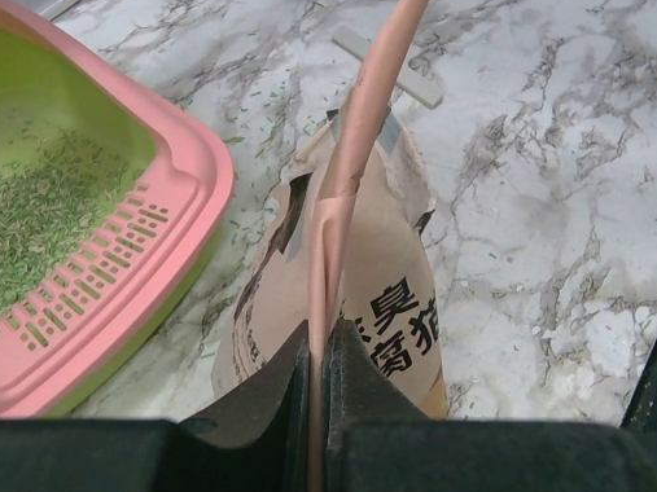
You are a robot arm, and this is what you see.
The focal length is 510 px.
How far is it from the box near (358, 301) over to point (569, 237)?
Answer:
12.7 inches.
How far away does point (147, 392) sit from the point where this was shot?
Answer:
15.1 inches.
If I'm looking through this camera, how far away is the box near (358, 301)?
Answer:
7.5 inches.
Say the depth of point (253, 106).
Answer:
20.8 inches.
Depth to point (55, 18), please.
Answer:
24.1 inches.
